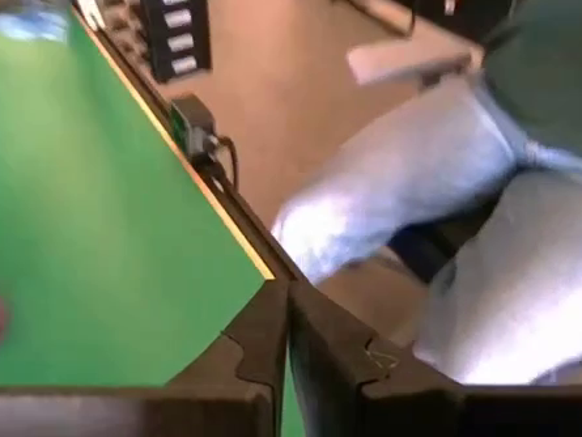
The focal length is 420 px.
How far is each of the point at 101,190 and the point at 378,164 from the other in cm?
49.1

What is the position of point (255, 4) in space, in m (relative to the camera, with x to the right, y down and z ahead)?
(-0.216, -1.271, 2.515)

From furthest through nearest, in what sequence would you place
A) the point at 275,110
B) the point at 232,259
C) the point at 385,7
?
the point at 385,7 > the point at 275,110 > the point at 232,259

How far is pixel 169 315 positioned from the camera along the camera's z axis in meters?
0.300

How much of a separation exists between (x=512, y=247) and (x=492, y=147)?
18.4cm

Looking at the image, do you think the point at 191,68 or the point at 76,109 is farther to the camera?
the point at 191,68

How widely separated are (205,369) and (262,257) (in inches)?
11.18

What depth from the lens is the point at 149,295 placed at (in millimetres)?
310

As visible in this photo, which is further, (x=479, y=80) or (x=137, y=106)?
(x=479, y=80)

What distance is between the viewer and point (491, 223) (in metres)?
0.708

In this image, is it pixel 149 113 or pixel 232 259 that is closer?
pixel 232 259

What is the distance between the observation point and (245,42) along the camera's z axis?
2.217m

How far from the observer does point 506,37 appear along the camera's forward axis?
749mm

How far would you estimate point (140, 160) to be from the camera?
0.405 meters

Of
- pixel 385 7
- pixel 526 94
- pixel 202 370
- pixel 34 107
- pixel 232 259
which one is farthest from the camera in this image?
pixel 385 7

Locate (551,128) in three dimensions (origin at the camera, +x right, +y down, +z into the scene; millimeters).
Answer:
(388, -134, 677)

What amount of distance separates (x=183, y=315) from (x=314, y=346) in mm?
244

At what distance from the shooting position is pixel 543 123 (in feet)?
2.249

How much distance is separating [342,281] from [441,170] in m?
0.587

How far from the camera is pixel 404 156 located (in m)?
0.739

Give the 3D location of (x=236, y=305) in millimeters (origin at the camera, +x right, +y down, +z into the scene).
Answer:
(-42, 65, 312)

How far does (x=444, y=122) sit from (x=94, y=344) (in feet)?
2.174

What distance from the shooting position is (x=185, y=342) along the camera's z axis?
0.289 metres
